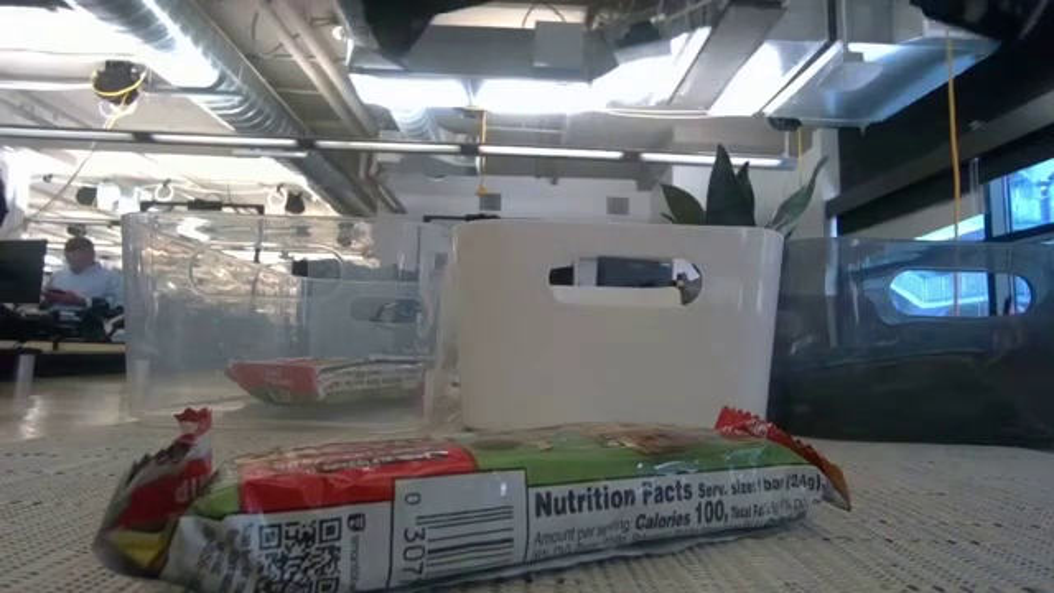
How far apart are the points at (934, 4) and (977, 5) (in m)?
0.023
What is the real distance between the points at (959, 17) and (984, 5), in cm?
1.2
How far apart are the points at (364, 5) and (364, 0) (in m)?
0.005
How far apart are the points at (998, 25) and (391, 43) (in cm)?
37.0
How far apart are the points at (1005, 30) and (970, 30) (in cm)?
1.7
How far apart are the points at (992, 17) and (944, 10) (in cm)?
2.5
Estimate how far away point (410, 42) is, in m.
0.369
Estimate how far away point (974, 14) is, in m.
0.320
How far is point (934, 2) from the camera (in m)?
0.333
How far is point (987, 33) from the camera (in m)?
0.317
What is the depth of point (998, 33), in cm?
31.3
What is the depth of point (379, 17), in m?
0.340
